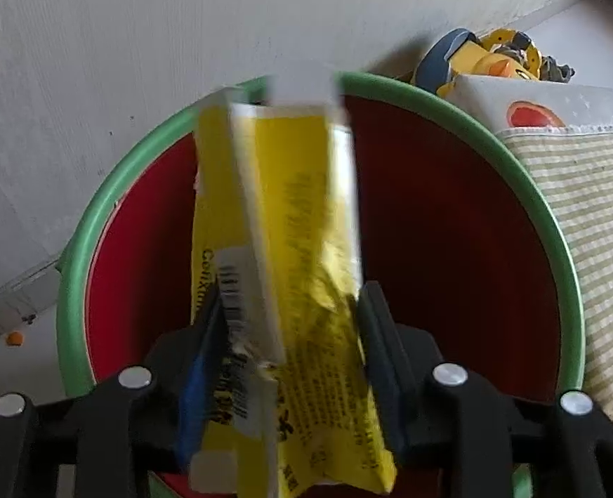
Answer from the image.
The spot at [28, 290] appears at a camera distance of 536 millimetres.
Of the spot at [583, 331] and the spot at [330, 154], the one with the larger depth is the spot at [583, 331].
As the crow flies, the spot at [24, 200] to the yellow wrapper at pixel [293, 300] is 438 millimetres.
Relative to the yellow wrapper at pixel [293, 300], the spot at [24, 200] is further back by 305 millimetres.
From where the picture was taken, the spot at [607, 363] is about 211 millimetres away.
